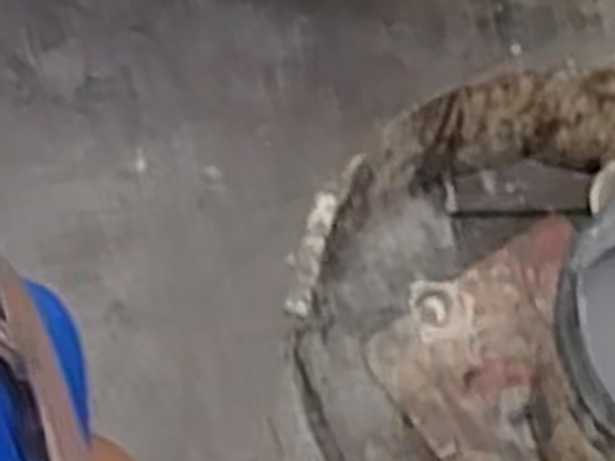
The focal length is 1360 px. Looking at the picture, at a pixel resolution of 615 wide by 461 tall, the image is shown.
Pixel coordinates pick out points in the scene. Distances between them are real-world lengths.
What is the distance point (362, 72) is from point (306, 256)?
0.562 metres

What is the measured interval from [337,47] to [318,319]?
1.294 feet

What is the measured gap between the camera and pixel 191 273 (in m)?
1.527

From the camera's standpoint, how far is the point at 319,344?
151.0 centimetres

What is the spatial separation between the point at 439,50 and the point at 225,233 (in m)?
0.361

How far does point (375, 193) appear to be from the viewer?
5.101 ft

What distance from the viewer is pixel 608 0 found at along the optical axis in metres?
1.721

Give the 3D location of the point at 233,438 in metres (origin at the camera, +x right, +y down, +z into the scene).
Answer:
(-0.082, 0.232, 1.507)

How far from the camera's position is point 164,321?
5.007 ft

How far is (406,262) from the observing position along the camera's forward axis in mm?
1563

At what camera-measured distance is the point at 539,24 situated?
1709mm

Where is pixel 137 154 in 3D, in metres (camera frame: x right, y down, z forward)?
(-0.200, -0.089, 1.617)

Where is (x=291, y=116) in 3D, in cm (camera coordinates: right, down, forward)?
(-1.9, -13.5, 162.4)

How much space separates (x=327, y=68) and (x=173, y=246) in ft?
1.146

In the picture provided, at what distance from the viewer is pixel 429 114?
1412 millimetres

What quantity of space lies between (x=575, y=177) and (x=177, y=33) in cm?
51.3

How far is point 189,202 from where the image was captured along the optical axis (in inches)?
63.69
